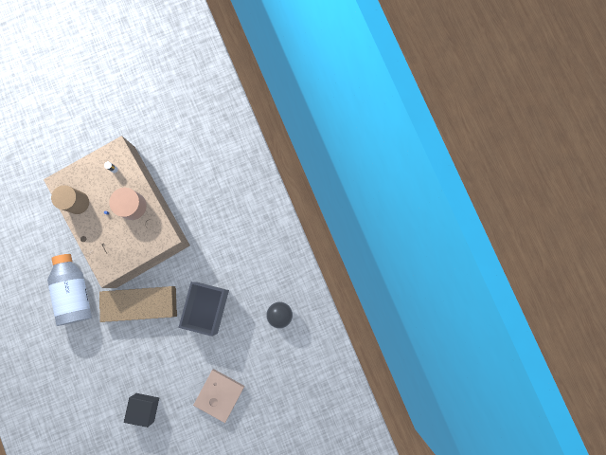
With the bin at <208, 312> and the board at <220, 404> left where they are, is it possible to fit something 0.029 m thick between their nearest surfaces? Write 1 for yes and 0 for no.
1
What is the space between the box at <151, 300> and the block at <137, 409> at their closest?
around 0.119 m
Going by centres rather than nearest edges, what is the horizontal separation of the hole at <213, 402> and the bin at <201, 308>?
around 0.151 m
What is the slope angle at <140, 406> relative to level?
around 1°
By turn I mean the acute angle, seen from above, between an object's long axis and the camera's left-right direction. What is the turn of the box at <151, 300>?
around 4°
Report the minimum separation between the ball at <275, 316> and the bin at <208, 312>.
around 0.071 m
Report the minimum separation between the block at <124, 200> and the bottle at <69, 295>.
around 0.029 m
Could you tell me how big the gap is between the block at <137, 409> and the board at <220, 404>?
around 0.059 m
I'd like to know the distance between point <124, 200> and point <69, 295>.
around 0.183 m
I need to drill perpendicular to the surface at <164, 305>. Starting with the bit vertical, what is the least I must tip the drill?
around 0°
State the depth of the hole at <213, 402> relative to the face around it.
around 0.005 m
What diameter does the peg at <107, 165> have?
around 0.011 m
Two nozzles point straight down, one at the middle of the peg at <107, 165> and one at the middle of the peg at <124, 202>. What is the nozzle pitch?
around 0.066 m
